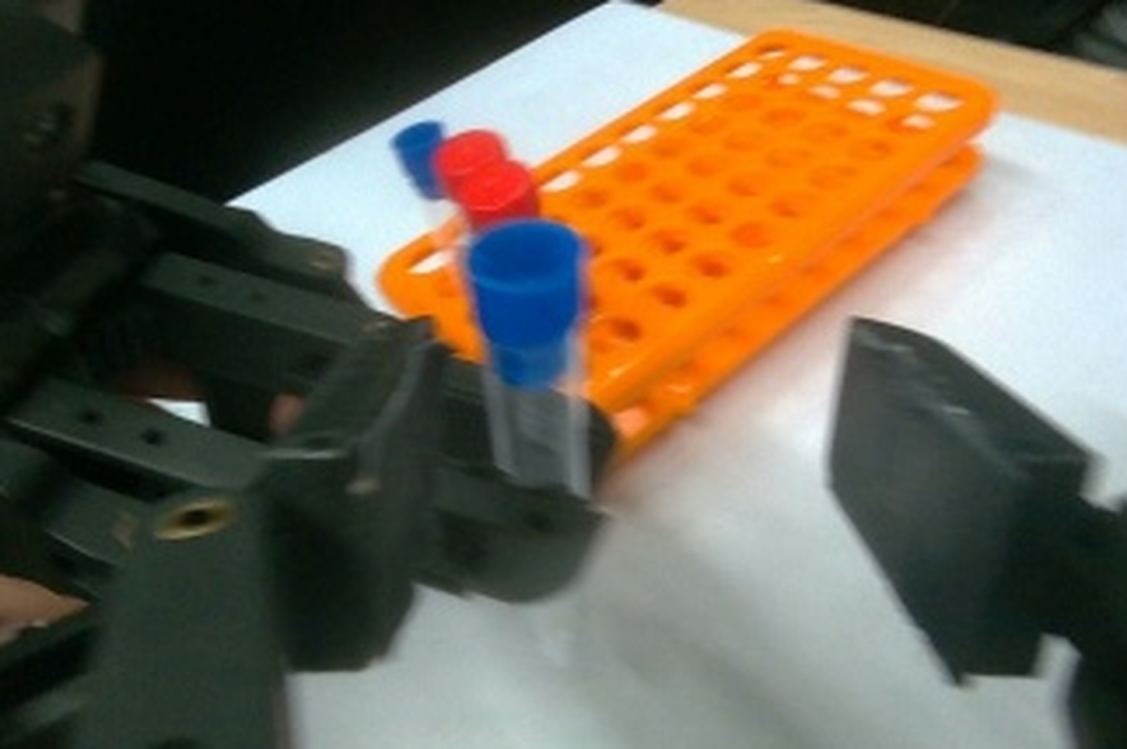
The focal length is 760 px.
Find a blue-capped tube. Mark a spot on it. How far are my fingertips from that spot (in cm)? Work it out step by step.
Where the fingertips would meet: pixel (621, 393), depth ≈ 11.2 cm
Blue-capped tube: pixel (523, 260), depth ≈ 9.9 cm
Forward = object depth - fingertip depth = 9.9 - 11.2 = -1.3 cm
Right of the fingertips ≈ -1.4 cm
Down from the fingertips ≈ -1.8 cm
Total distance = sqrt(forward^2 + right^2 + down^2) = sqrt((-1.3)^2 + (-1.4)^2 + (-1.8)^2) = 2.6 cm
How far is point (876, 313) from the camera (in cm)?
30.1
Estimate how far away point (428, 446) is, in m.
0.094
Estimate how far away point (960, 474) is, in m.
0.075
